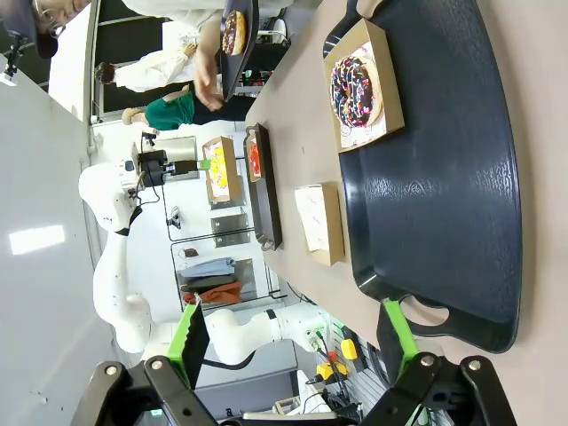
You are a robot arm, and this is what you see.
In the depth comparison of the point at 284,215 and the point at 513,60, the closer one is the point at 513,60.
The estimated depth of the point at 366,44 from the camera is 320 millimetres.
Comparing the point at 30,311 with the point at 69,157, the object at greater depth is the point at 69,157.
Going straight from the point at 366,44 to the point at 30,311 covers 2775 millimetres.
